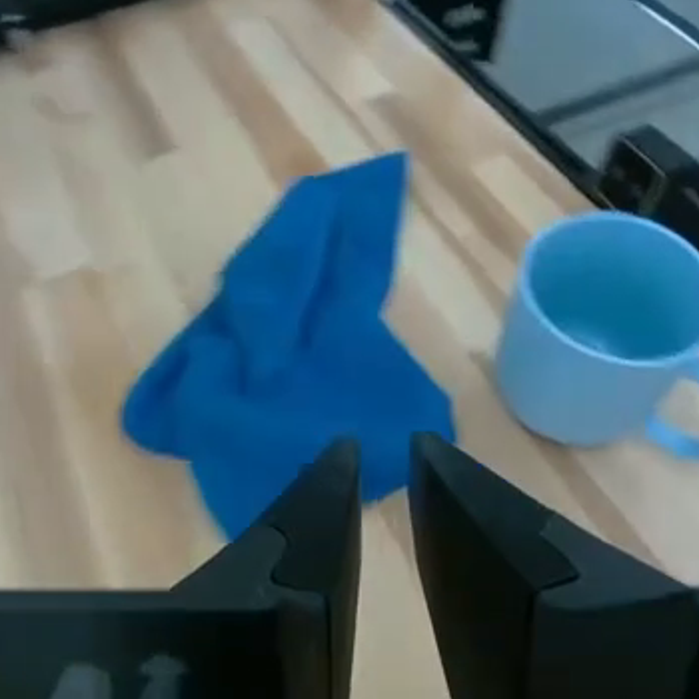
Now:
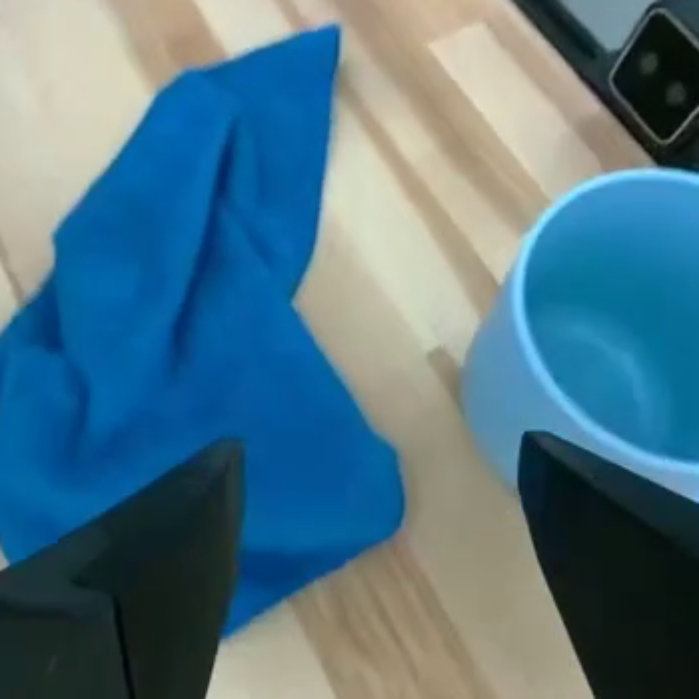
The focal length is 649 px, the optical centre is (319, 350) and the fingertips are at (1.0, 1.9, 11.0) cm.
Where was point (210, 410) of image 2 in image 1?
[327, 375]
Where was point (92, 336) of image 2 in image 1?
[252, 327]
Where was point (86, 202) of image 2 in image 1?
[240, 254]
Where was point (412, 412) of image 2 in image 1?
[460, 382]
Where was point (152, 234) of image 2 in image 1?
[287, 272]
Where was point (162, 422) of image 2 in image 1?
[295, 380]
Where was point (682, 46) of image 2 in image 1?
[637, 161]
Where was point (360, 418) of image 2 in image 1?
[427, 379]
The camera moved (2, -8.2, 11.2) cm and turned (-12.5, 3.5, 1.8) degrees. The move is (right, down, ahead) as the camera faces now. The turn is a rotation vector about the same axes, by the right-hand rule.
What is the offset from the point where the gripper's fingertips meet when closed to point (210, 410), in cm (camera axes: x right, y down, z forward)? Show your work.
Match in image 1: (327, 375)
Lens distortion: small
Corrected for the turn = (327, 375) rotated by (12.5, -3.5, -1.8) degrees = (286, 232)
Disparity in y = 232 − 410 = -178 px
Pixels from centre = 232 − 350 = -118 px
Depth = (focal length × move down − pixels from centre × move ahead) / disparity = (649 × (-8.2) − (-118) × 11.2) / (-178) = (-5321.8 − (-1321.6)) / (-178) = -4000.2 / (-178) = 22.5 cm
Right of the camera = (x − centre x) × depth / focal length = (210 − 319) × 22.5 / 649 = -3.8 cm
Down from the camera = (y − centre y) × depth / focal length = (410 − 350) × 22.5 / 649 = 2.1 cm
Offset = (right, down, depth) − fingertips = (-3.8, 2.1, 22.5) − (1.0, 1.9, 11.0) = (-4.8, 0.2, 11.5) cm
If I closed now, would that point be between the fingertips? no
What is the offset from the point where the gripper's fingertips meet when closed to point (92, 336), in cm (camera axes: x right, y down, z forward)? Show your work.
Match in image 1: (252, 327)
Lens distortion: small
Corrected for the turn = (252, 327) rotated by (12.5, -3.5, -1.8) degrees = (206, 184)
Disparity in y = 184 − 336 = -152 px
Pixels from centre = 184 − 350 = -166 px
Depth = (focal length × move down − pixels from centre × move ahead) / disparity = (649 × (-8.2) − (-166) × 11.2) / (-152) = (-5321.8 − (-1859.2)) / (-152) = -3462.6 / (-152) = 22.8 cm
Right of the camera = (x − centre x) × depth / focal length = (92 − 319) × 22.8 / 649 = -8.0 cm
Down from the camera = (y − centre y) × depth / focal length = (336 − 350) × 22.8 / 649 = -0.5 cm
Offset = (right, down, depth) − fingertips = (-8.0, -0.5, 22.8) − (1.0, 1.9, 11.0) = (-9.0, -2.4, 11.8) cm
If I closed now, would that point be between the fingertips? no
